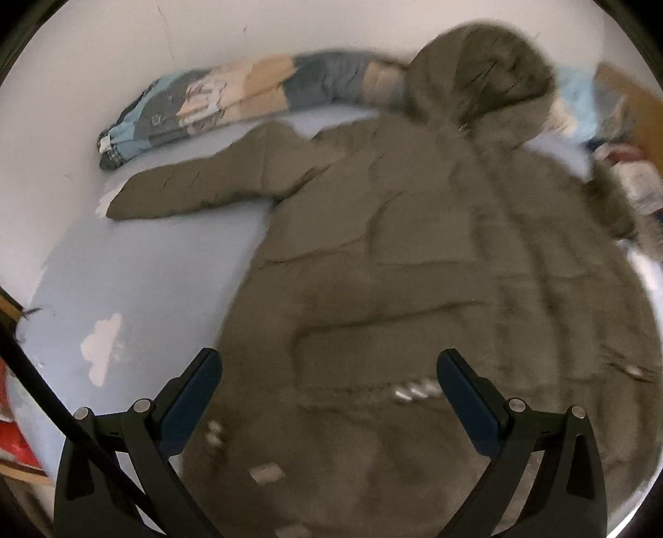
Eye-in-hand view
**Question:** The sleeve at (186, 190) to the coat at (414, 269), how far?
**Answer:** 0.309 meters

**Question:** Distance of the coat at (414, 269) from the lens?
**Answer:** 0.179 meters

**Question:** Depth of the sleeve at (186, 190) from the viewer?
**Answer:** 0.301 meters

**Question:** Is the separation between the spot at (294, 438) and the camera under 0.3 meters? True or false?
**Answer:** True

